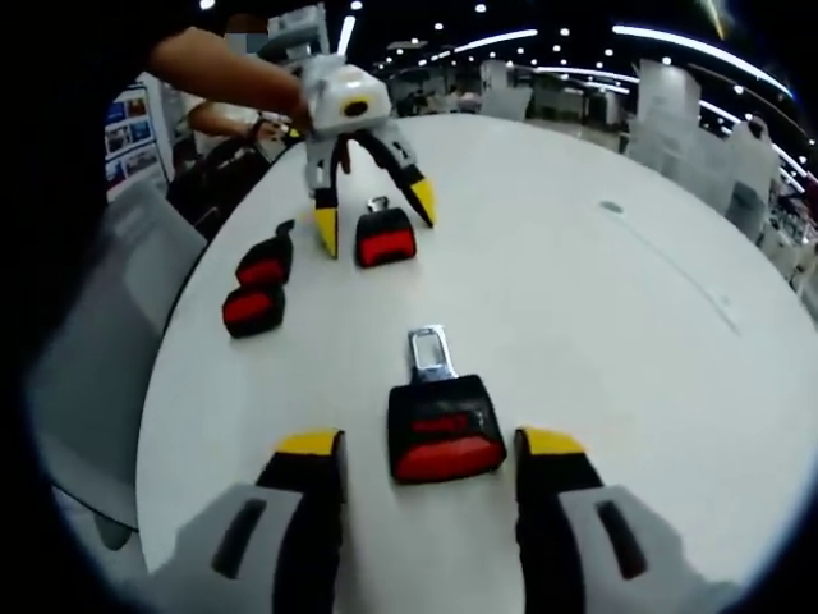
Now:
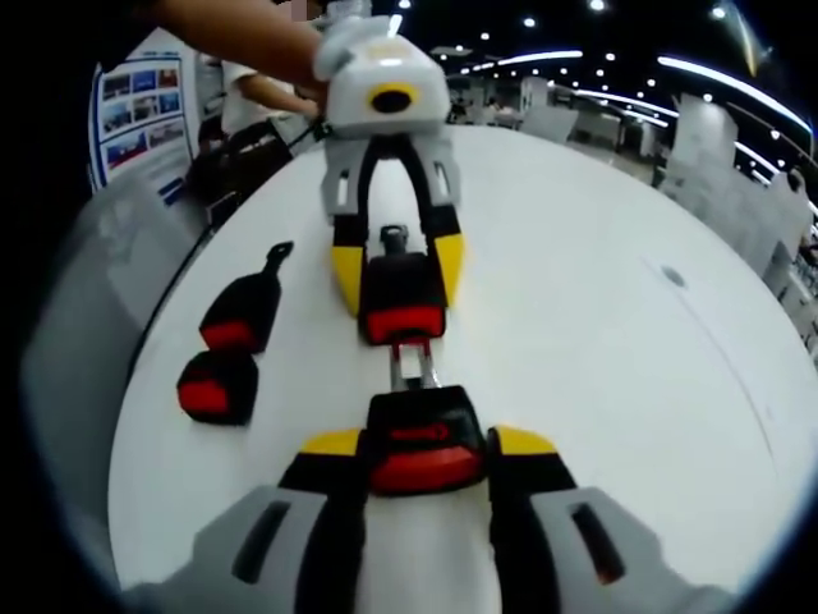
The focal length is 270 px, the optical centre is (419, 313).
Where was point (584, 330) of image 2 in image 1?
[526, 239]
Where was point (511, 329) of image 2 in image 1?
[468, 243]
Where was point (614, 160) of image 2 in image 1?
[581, 132]
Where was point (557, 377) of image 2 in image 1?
[505, 265]
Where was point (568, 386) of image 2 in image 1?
[514, 270]
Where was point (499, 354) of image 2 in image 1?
[459, 257]
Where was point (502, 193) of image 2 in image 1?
[461, 165]
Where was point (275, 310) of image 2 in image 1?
[291, 259]
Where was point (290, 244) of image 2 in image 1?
[292, 221]
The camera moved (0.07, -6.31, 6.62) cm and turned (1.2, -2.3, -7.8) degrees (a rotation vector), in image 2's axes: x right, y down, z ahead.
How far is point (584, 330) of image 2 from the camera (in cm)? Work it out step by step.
In image 1: (526, 239)
Lens distortion: too large to triangulate
Depth: about 16.9 cm
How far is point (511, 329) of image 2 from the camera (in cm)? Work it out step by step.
In image 1: (468, 243)
Lens distortion: small
With the camera's turn undone = (468, 243) rotated by (-1.2, 2.3, 7.8) degrees = (488, 256)
Shift in y = 256 - 329 = -73 px
Pixels from centre = 256 - 313 = -57 px
Depth = (focal length * move down - pixels from centre * move ahead) / shift = (270 * (-6.31) - (-57) * 6.62) / (-73) = (-1703.7 - (-377.34)) / (-73) = -1326.36 / (-73) = 18.2 cm
